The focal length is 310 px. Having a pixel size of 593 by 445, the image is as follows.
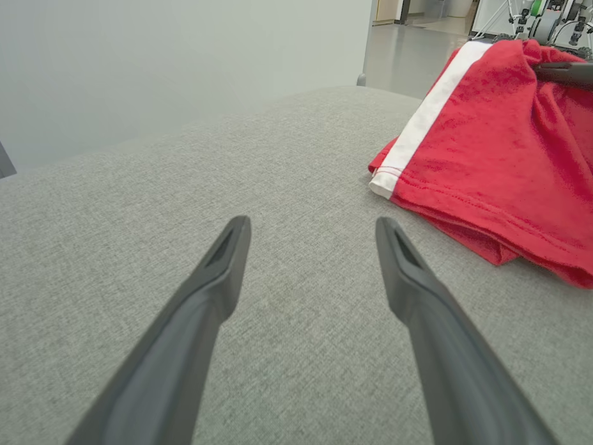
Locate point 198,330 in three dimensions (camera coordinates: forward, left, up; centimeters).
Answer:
(6.9, 2.1, -2.3)

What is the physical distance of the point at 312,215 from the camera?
214 mm

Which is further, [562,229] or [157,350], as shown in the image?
[562,229]

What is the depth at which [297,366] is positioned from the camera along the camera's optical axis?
0.135 meters

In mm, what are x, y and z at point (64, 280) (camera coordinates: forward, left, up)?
(162, 120, -30)

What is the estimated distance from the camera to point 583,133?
0.201 m

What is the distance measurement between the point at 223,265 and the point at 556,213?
0.685 feet

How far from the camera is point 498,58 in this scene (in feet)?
0.725

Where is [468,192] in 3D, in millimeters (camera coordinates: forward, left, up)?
(204, -116, 20)

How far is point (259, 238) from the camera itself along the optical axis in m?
0.192

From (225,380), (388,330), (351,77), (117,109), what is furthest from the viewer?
(351,77)

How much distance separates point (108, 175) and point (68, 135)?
373 millimetres

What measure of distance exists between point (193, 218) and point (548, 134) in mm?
245

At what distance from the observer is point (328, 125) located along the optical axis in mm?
346

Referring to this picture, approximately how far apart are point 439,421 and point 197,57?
2.297 feet

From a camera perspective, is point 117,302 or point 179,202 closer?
point 117,302

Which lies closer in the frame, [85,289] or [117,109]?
[85,289]

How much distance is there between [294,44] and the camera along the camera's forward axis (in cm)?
76.9

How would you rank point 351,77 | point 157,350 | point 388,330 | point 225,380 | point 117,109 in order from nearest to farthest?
point 157,350
point 225,380
point 388,330
point 117,109
point 351,77

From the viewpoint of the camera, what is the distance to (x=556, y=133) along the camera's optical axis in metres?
0.197

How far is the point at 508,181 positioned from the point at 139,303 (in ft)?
0.757

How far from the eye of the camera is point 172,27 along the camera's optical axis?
1.806 feet

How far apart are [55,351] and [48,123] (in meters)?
0.510
